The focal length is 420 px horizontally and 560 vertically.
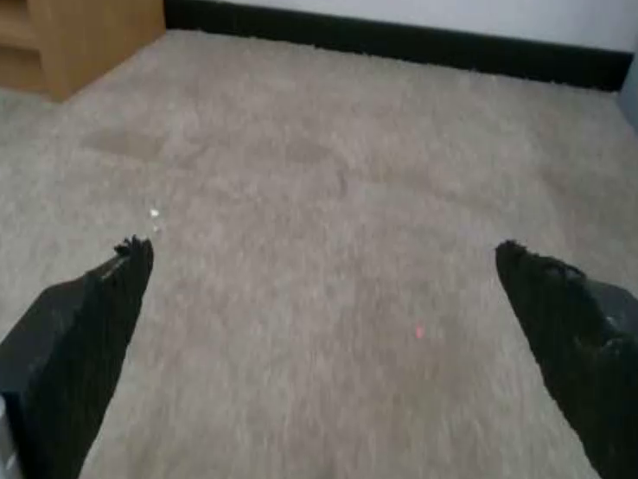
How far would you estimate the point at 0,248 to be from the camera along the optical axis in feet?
1.208

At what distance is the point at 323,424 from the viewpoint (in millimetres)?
275

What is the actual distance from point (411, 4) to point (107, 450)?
0.696 metres

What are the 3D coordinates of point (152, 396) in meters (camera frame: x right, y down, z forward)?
(-0.115, 0.081, 0.280)

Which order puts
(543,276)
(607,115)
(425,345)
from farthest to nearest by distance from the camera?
1. (607,115)
2. (425,345)
3. (543,276)

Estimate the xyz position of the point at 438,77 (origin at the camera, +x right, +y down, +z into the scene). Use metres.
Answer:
(0.198, -0.202, 0.724)

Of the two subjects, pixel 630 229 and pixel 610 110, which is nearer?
pixel 630 229

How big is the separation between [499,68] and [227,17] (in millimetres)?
496

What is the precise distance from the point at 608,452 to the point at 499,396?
231mm

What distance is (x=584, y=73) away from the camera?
2.358 ft

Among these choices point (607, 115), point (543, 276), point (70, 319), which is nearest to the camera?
point (70, 319)

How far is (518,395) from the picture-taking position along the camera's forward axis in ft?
0.998

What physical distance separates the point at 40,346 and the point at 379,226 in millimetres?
374

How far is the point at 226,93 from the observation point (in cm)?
63.6

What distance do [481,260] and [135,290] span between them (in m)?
0.357

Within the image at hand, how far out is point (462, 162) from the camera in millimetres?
531

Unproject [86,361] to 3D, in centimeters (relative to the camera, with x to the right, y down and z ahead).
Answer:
(-4.8, 1.9, 8.4)

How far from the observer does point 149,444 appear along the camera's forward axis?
0.840 feet

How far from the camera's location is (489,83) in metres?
0.717

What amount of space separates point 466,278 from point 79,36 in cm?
59.2

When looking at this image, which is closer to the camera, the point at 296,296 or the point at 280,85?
the point at 296,296

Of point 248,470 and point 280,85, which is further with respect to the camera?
point 280,85

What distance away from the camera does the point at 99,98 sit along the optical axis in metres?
0.598
